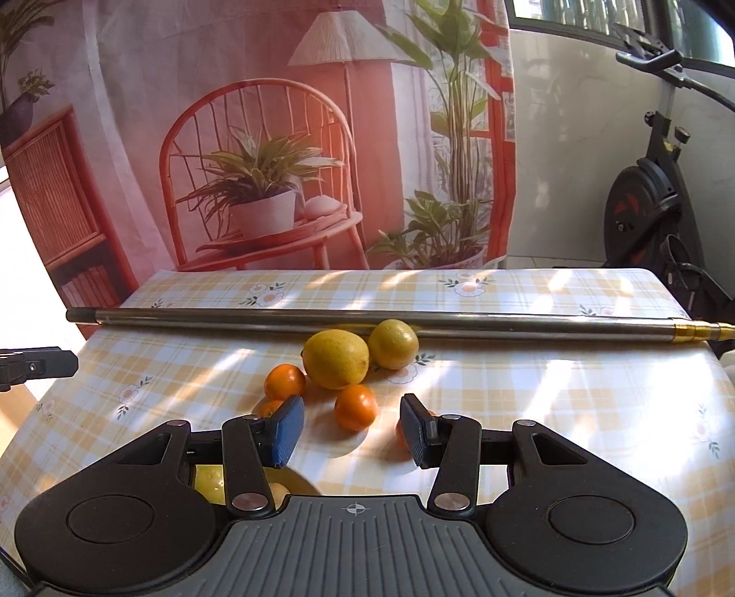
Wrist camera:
**By the rule that equal-sized things look smaller with distance, which of two equal-sized objects at these positions would seem smallest, the yellow fruit at (207, 484) or the large lemon at (336, 359)?**
The large lemon

**Suppose the picture is spun 180°: on which side of the yellow fruit at (207, 484) does the large lemon at (336, 359) land, left or right?**
Left

